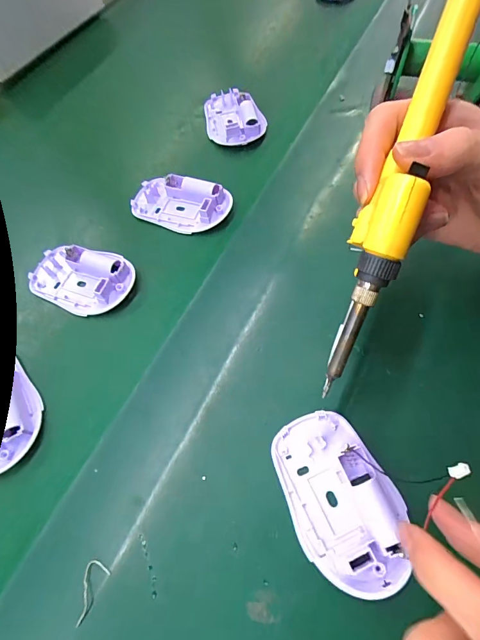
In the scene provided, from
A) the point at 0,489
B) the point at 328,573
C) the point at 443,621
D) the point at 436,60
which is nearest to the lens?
the point at 443,621

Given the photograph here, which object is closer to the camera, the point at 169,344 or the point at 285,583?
the point at 285,583

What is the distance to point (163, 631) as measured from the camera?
19.3 cm

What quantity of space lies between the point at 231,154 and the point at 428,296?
234 mm

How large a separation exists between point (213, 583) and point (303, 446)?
9.1 centimetres

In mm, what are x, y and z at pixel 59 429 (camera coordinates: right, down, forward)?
(-128, 78, 254)

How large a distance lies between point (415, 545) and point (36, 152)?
74.5 centimetres

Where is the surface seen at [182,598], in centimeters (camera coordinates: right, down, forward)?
(-3.2, 15.5, 19.9)

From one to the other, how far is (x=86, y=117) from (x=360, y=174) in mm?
615

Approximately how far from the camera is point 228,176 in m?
0.370

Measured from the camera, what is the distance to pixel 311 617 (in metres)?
0.192

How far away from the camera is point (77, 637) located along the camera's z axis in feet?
0.637

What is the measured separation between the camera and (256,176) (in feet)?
1.215

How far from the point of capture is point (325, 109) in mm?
369

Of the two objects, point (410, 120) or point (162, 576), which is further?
point (162, 576)

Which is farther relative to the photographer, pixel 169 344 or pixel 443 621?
pixel 169 344

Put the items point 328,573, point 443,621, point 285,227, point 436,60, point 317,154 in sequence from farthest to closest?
point 317,154 > point 285,227 > point 328,573 > point 436,60 > point 443,621

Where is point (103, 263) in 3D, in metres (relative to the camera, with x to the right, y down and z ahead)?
(-0.113, -0.047, 0.298)

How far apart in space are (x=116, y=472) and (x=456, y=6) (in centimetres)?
31.2

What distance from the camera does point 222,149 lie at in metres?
0.368

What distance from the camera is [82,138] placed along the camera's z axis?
660 millimetres

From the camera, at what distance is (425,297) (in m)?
0.267

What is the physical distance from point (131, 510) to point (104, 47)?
65.1 centimetres
